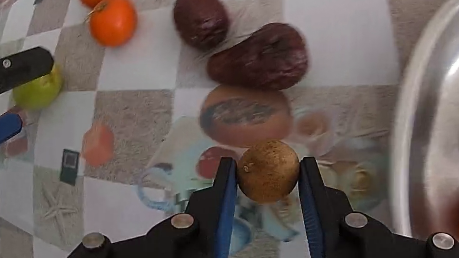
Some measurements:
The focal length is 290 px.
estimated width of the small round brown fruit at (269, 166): 2.5 cm.
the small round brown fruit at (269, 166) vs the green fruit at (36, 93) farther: The green fruit.
